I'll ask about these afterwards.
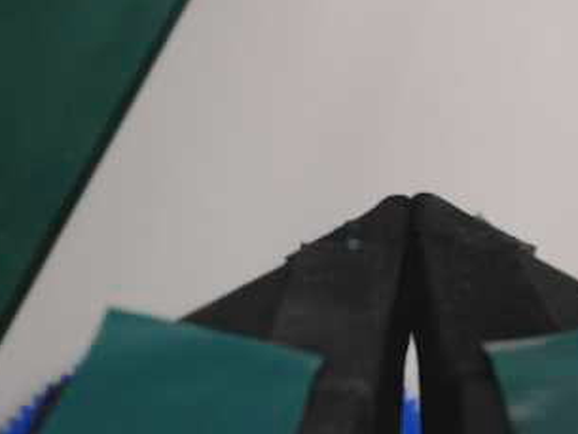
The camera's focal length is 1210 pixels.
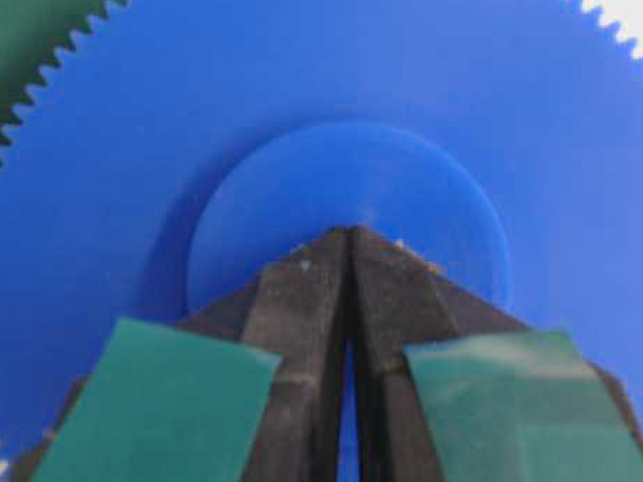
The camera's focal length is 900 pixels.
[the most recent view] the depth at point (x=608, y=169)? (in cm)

14.5cm

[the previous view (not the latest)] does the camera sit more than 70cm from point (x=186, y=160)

no

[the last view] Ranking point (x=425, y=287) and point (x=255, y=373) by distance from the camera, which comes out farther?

point (x=425, y=287)

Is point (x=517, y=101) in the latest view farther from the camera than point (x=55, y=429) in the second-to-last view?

yes

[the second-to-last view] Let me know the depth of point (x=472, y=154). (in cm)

36.6cm

